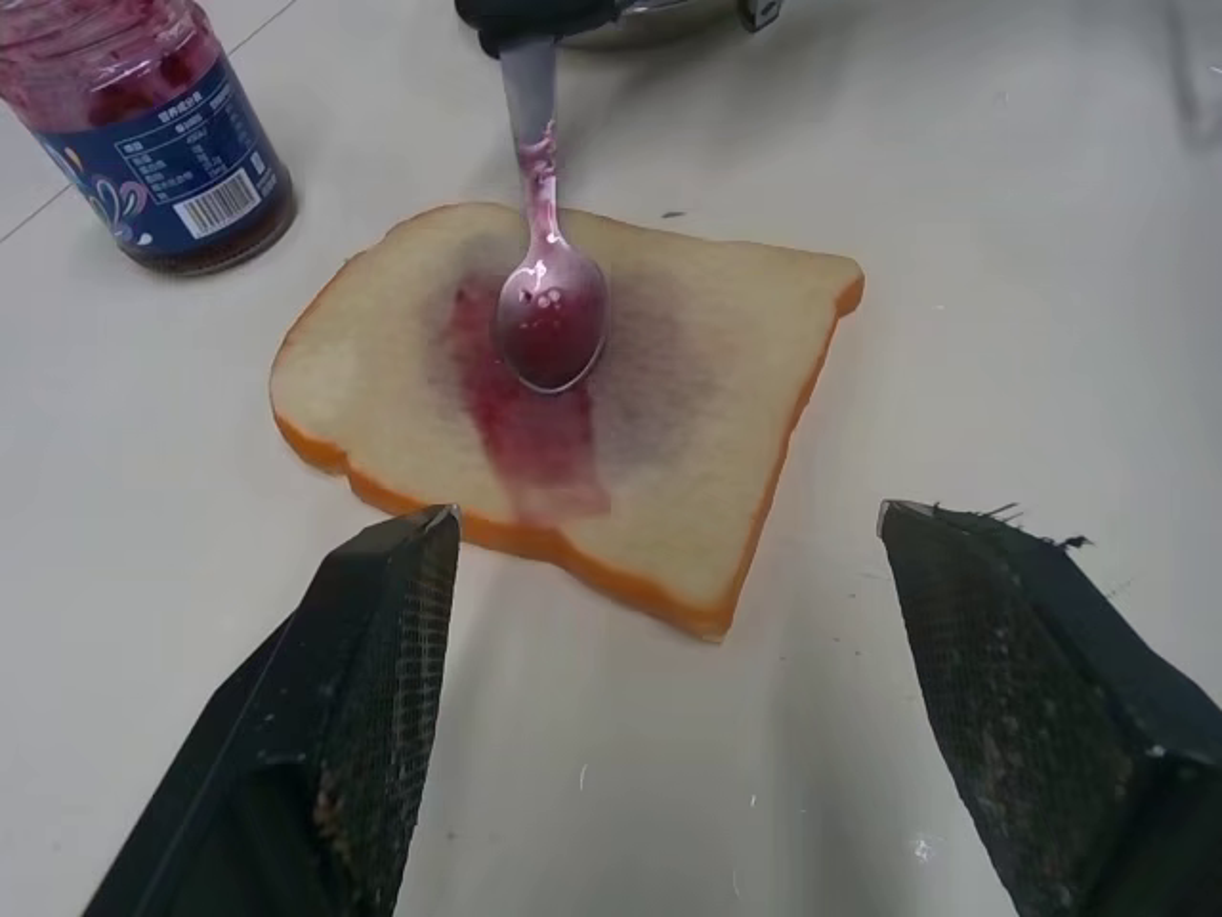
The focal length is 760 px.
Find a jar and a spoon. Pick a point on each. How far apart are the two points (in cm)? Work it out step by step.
Jar: at (125, 86), depth ≈ 18.9 cm
Spoon: at (548, 323), depth ≈ 17.4 cm
Gap across the image ≈ 12.6 cm
Depth gap = 18.9 - 17.4 = 1.5 cm
Total distance = sqrt(gap across the image^2 + depth gap^2) = sqrt(12.6^2 + 1.5^2) = 12.7 cm
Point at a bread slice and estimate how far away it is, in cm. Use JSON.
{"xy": [634, 482], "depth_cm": 16.1}
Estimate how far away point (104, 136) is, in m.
0.20
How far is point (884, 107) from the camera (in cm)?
24.5
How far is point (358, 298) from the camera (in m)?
0.20
